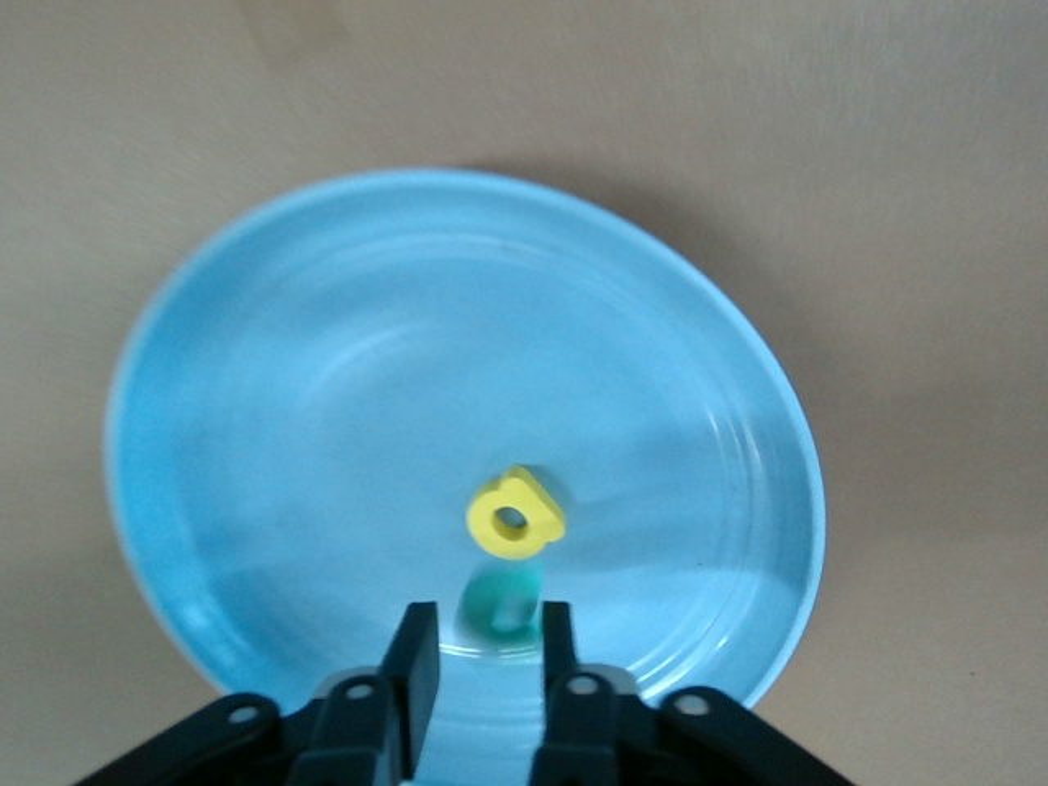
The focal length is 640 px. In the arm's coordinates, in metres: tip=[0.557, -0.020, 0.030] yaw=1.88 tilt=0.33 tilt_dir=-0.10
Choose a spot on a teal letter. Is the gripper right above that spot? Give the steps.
Teal letter: at (500, 605)
Spot straight below the gripper: (510, 557)
Error right in the image ≈ -0.004 m
Error up in the image ≈ -0.018 m
Image right, in the arm's axes = (cos(yaw), sin(yaw)) = (cos(1.88), sin(1.88)) = (-0.304, 0.953)
Image up, in the arm's axes = (-sin(yaw), cos(yaw)) = (-0.953, -0.304)
Move = error right × image right + error up × image up = -0.004 × (-0.304, 0.953) + (-0.018) × (-0.953, -0.304) = (0.018, 0.002) m
New position = tip + move = (0.557, -0.020) + (0.018, 0.002) = (0.575, -0.018) m
Length of the move = √(0.018² + 0.002²) = 0.018 m
Lined up (within 0.02 m)? 0.018 < 0.02, so yes
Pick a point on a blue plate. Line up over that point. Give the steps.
Blue plate: at (248, 411)
Spot straight below the gripper: (510, 557)
Error right in the image ≈ -0.076 m
Error up in the image ≈ 0.047 m
Image right, in the arm's axes = (cos(yaw), sin(yaw)) = (cos(1.88), sin(1.88)) = (-0.304, 0.953)
Image up, in the arm's axes = (-sin(yaw), cos(yaw)) = (-0.953, -0.304)
Move = error right × image right + error up × image up = -0.076 × (-0.304, 0.953) + 0.047 × (-0.953, -0.304) = (-0.022, -0.087) m
New position = tip + move = (0.557, -0.020) + (-0.022, -0.087) = (0.535, -0.107) m
Length of the move = √((-0.022)² + (-0.087)²) = 0.090 m
Lined up before the move (within 0.02 m)? 0.090 ≥ 0.02, so no
